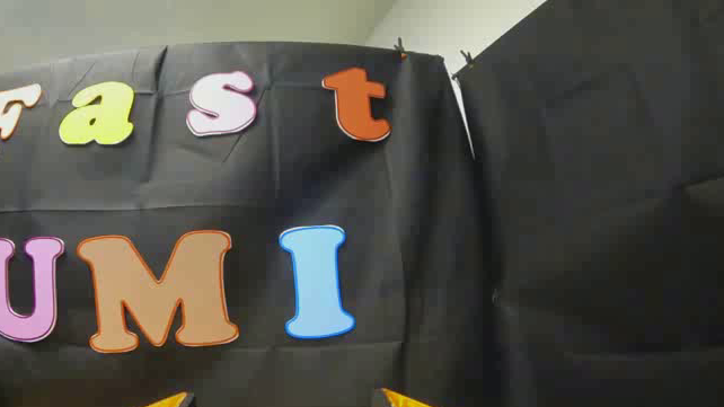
**Question:** Which is nearer in depth, the spot at pixel 464,203 or the spot at pixel 285,31?
**Answer:** spot at pixel 464,203

**Question:** Where along the depth axis is the spot at pixel 232,356, counting from the camera, in inches? Number only.
**Answer:** 28.1

**Question:** How far off is the spot at pixel 324,290 from whoever took this picture, in inches? Number only.
**Answer:** 32.5

**Question:** whether the spot at pixel 358,250 is farther from the viewer than the spot at pixel 175,70
Yes or no?
**Answer:** no

**Question:** The spot at pixel 294,325 — depth, in inches? Number only.
**Answer:** 30.5

**Question:** How far does the spot at pixel 294,325 sit from the spot at pixel 175,70, in inches? Number only.
**Answer:** 37.9

